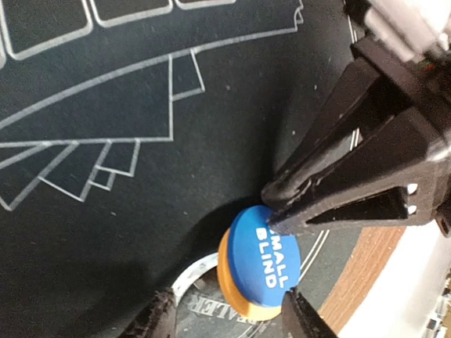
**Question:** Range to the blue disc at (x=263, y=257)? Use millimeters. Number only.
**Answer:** 111

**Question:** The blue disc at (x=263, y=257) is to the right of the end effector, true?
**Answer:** yes

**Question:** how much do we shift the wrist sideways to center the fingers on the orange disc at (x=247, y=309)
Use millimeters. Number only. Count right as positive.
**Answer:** 8

